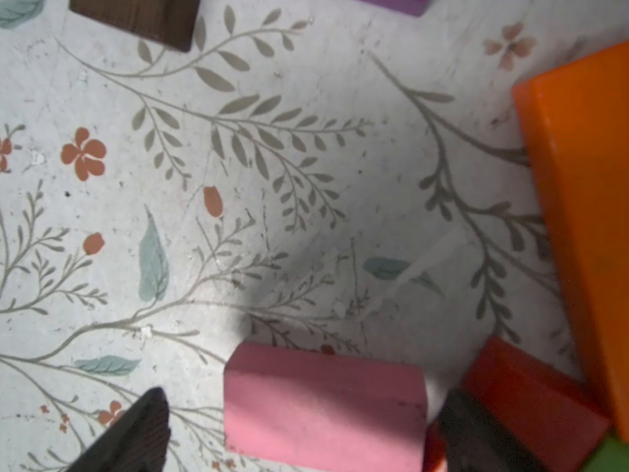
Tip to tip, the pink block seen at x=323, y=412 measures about 5.9 centimeters.
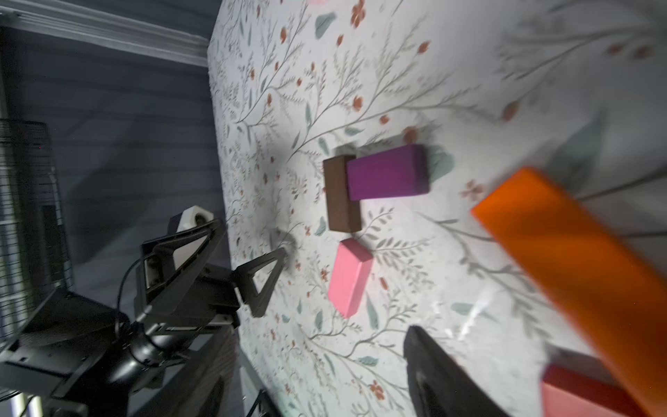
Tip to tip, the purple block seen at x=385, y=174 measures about 5.9 centimeters.
